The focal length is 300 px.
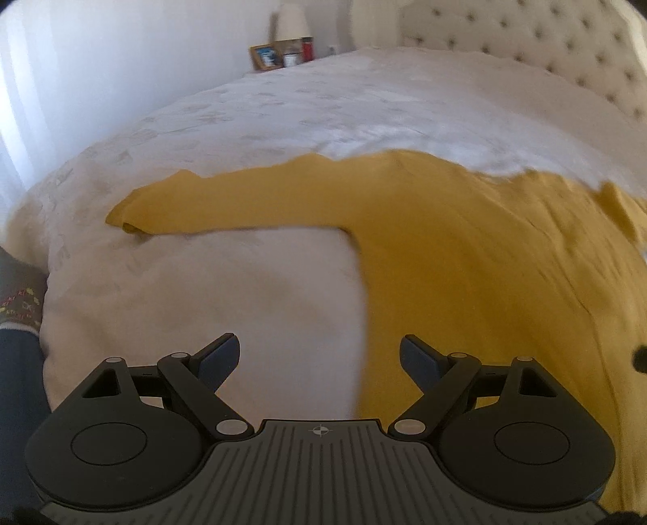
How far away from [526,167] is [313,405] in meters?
0.401

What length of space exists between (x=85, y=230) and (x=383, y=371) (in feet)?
1.128

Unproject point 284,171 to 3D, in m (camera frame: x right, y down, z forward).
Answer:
(-0.037, -0.115, 0.314)

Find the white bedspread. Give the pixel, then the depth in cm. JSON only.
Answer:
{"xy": [201, 303], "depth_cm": 19.9}

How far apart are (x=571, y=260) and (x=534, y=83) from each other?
84.7 cm

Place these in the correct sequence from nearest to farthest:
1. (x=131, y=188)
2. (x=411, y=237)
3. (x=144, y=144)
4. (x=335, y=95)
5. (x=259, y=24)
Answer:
(x=411, y=237)
(x=131, y=188)
(x=144, y=144)
(x=335, y=95)
(x=259, y=24)

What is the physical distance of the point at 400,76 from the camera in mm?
664

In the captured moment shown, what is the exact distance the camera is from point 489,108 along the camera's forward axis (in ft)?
1.661

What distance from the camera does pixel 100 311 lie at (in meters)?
0.196

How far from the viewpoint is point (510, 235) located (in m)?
0.231

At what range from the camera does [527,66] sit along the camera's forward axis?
0.688m

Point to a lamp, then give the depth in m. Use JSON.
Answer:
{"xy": [289, 20], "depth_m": 1.105}

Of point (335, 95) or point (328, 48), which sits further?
point (328, 48)

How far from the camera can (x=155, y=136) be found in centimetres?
43.2

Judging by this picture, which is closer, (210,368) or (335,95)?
(210,368)

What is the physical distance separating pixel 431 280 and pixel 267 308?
0.114 metres

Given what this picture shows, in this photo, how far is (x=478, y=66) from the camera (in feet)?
2.386

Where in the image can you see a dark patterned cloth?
(20, 291)

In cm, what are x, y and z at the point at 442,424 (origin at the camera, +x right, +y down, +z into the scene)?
(3.0, 3.6, 6.4)

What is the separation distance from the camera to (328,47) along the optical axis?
1.268 m
